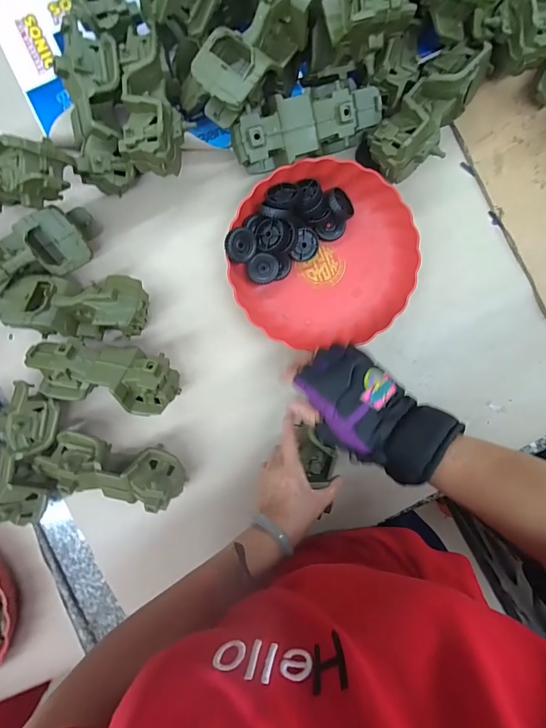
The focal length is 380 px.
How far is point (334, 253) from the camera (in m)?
0.491
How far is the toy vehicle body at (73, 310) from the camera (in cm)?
50.5
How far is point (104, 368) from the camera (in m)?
0.471
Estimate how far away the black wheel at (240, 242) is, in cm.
49.2
